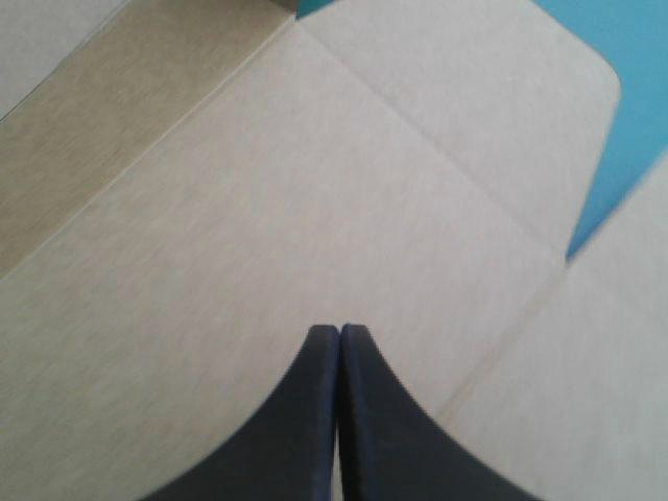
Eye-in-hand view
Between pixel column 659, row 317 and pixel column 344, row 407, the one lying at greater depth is pixel column 659, row 317.
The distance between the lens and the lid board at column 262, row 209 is 28.0 centimeters.
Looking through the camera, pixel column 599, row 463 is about 22.6 centimeters away.
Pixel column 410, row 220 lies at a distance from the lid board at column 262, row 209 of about 8.0 centimeters.
